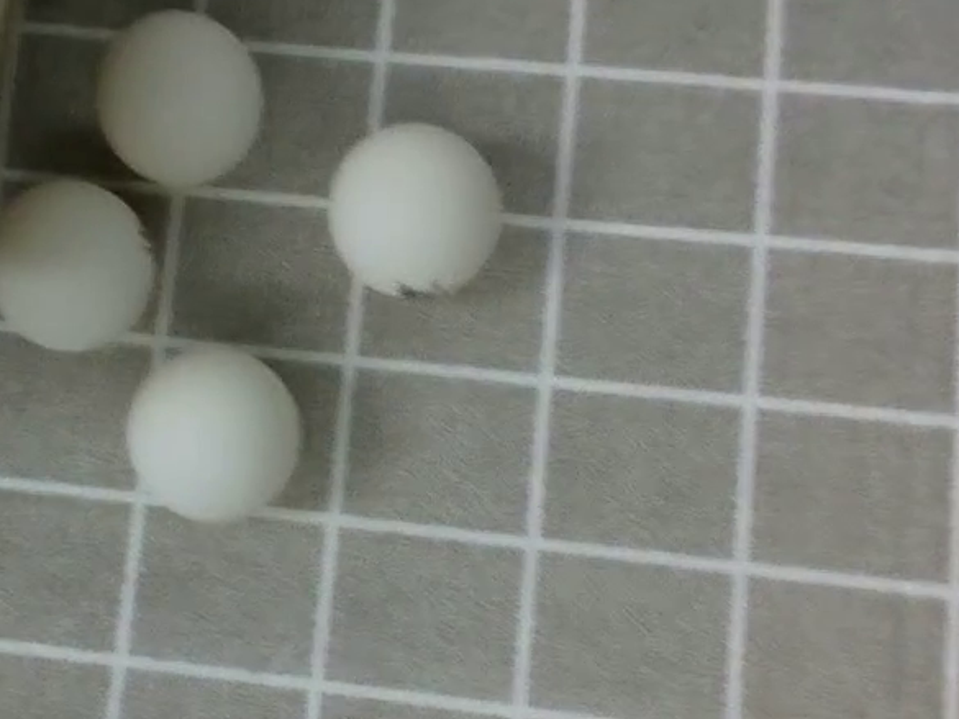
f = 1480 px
What does the ball @ column 182, row 97 measure across?
3.9 centimetres.
How far into the scene is the ball @ column 182, row 97, counting from the camera?
34.6 centimetres.
